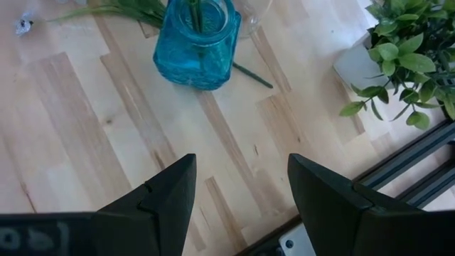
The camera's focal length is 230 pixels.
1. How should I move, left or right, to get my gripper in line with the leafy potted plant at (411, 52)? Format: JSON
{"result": "right"}
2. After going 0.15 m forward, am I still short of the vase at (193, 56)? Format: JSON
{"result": false}
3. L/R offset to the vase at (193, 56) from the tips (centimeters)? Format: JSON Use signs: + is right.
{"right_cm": -3.8}
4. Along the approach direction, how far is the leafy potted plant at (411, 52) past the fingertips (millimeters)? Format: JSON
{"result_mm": 124}
